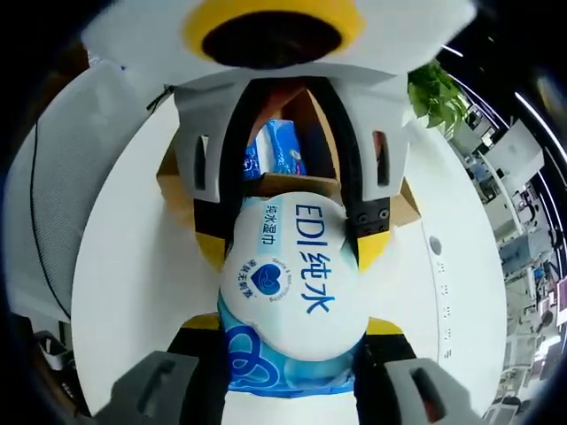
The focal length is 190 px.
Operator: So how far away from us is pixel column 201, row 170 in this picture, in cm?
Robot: 8.5 cm or so.
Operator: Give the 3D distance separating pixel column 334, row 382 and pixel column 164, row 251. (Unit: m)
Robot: About 0.201 m apart.
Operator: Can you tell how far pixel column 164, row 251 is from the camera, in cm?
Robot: Around 17.3 cm.
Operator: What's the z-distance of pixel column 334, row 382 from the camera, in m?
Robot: It's about 0.065 m away.
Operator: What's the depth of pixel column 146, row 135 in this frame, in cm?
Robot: 23.7 cm, roughly.
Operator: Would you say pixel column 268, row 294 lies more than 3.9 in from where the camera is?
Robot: No.
